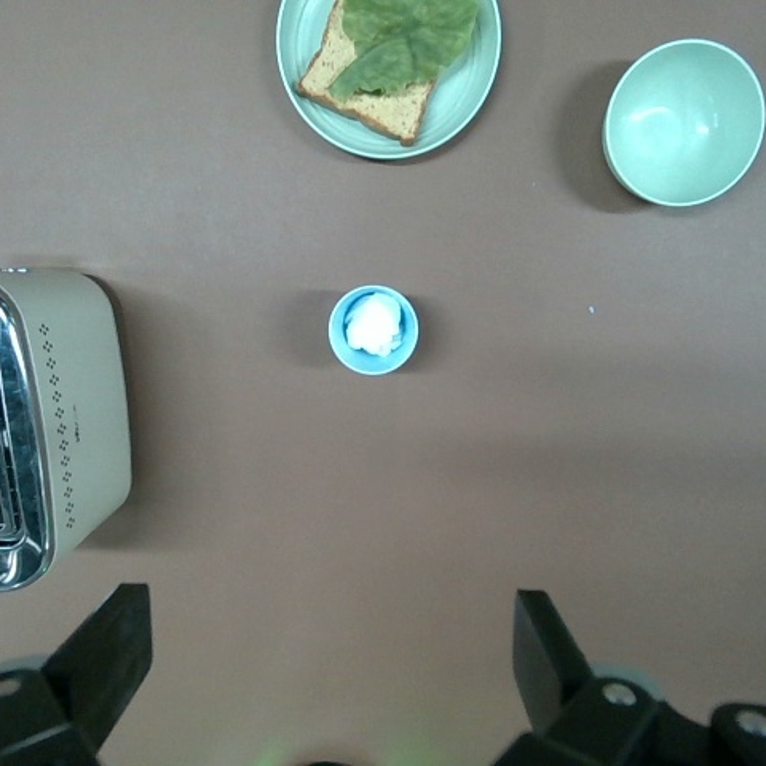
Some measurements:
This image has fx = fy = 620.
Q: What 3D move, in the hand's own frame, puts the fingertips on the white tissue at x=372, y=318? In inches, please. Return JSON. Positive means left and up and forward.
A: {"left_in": -0.4, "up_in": 3.6, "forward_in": 16.7}
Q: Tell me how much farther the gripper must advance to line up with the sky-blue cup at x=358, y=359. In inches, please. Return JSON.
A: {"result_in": 16.7}
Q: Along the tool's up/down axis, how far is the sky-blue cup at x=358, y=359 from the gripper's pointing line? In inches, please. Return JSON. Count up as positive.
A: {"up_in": 2.1}
